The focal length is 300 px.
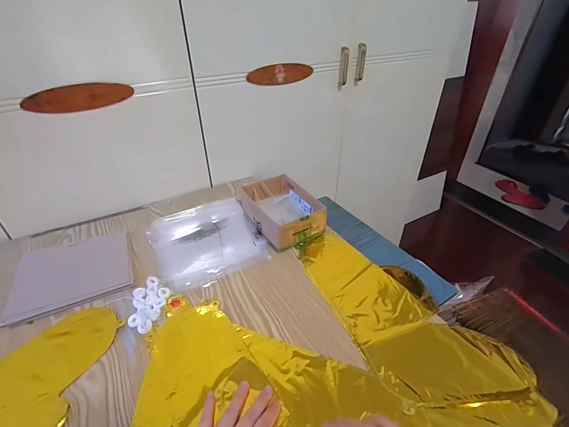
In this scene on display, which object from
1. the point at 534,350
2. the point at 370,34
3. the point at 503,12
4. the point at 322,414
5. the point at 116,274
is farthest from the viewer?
the point at 503,12

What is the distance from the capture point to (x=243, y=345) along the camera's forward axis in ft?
1.515

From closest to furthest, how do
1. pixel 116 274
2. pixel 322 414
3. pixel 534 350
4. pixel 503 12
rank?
pixel 322 414, pixel 116 274, pixel 534 350, pixel 503 12

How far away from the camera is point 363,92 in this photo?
149.2 cm

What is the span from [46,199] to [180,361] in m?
0.515

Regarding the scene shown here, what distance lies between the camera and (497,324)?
79.5cm

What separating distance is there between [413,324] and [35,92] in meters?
0.827

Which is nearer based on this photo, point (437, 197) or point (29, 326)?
point (29, 326)

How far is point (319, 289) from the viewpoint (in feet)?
1.824

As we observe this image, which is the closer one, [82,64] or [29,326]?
[29,326]

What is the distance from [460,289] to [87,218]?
1084 mm

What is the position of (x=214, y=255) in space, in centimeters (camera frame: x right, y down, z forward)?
(-14.7, 8.8, 63.5)

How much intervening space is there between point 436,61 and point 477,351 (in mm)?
1113

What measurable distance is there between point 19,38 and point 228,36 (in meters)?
0.396

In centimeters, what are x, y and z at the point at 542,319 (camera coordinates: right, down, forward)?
(68.8, 28.3, 80.3)

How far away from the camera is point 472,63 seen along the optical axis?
84.92 inches

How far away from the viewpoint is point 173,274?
0.582 meters

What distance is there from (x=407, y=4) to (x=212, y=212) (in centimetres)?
113.9

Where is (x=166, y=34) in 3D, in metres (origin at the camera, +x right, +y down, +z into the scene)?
(-0.255, -0.387, 0.652)

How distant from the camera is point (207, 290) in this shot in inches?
21.94

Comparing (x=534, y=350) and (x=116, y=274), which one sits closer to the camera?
(x=116, y=274)

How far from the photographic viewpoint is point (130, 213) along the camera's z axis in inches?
29.93

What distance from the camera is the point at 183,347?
46.2 centimetres
